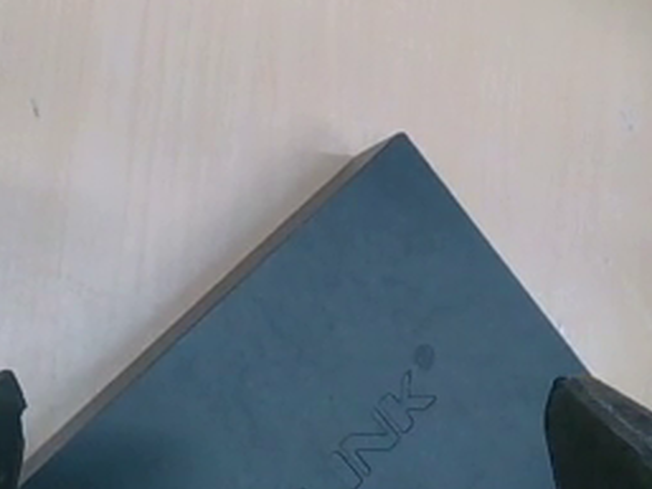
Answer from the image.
> Tell me the distance from the viewpoint to point x=52, y=381. [cm] Round it.
23
> How far does the camera sit from point x=300, y=229, in cm? Round it.
23
> I'm checking: point x=483, y=315 further than 18 centimetres from the camera? Answer yes or no.
yes
> How far back from the lens is point x=465, y=264, in cm? Round it.
25
> How far does point x=356, y=310 lie from the point of view of this shot, in cm? Round it.
24
> Roughly how far is point x=648, y=79 from point x=465, y=264 in the actual scene, in cm? Round it.
12
> From the camera, how far is point x=648, y=79, in cm? Round it.
33
> Find the real distance, not the image one, between point x=356, y=310 and point x=495, y=135. [cm] Round it.
9
